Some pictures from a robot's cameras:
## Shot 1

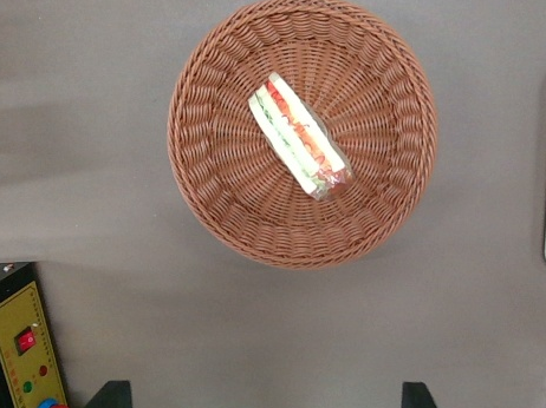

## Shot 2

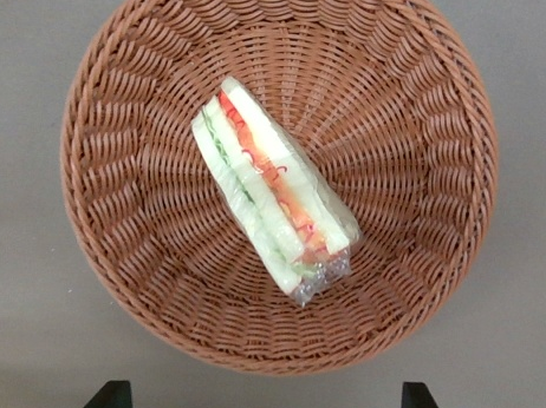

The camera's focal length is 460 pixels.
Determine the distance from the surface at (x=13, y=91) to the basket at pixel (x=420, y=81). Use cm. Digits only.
29.8
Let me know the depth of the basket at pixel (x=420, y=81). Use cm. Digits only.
31.3
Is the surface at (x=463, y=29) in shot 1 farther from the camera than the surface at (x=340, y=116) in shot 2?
yep
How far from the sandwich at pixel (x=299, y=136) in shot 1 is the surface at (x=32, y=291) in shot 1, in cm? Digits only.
41.0
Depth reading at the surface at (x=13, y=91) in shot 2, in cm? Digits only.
36.3
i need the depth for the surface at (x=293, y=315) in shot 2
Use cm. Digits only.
37.3
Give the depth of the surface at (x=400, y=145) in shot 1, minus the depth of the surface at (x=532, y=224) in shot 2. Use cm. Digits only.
17.4
